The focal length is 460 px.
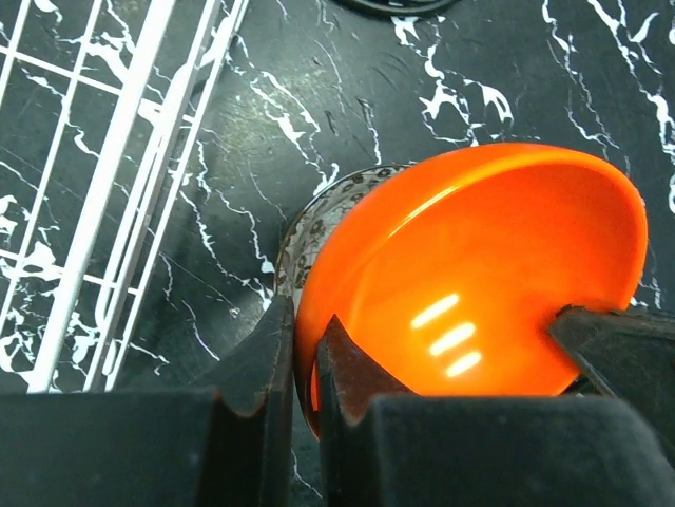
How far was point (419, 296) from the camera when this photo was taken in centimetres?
16.4

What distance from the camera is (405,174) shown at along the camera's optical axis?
0.121 metres

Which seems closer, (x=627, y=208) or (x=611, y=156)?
(x=627, y=208)

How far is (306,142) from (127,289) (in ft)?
0.429

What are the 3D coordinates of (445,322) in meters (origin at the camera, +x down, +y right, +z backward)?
(0.026, 0.040, -0.170)

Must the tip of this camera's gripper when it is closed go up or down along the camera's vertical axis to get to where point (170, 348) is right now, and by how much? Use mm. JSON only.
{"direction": "down", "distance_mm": 35}

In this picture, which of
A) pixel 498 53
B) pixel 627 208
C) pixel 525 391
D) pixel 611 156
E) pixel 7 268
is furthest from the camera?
pixel 611 156

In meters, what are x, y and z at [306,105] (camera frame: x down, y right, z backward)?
(-0.083, -0.018, -0.256)

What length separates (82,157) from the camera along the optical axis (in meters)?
0.234

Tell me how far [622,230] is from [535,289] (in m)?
0.036

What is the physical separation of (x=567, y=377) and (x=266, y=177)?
0.175 m

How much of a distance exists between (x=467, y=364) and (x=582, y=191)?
75mm

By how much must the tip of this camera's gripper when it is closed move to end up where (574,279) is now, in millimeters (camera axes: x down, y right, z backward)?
(-10, 91, -10)

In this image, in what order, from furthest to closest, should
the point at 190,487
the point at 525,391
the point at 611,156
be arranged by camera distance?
the point at 611,156 > the point at 525,391 > the point at 190,487

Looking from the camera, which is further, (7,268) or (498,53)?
(498,53)

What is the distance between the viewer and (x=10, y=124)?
225 millimetres

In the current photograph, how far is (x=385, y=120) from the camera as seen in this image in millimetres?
267

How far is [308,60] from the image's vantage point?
0.253 m

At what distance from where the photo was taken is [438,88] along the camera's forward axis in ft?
0.890

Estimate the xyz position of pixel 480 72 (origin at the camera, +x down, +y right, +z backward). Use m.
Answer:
(-0.107, 0.085, -0.275)

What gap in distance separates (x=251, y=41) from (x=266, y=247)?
113mm

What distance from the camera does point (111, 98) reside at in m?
0.234

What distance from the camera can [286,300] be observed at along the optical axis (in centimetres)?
14.7

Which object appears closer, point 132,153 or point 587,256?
point 587,256

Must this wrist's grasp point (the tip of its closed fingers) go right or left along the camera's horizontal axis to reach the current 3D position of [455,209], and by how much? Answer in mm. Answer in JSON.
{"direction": "right", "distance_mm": 47}

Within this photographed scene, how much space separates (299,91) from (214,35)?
0.174 ft

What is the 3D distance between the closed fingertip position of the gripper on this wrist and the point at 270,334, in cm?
3.9
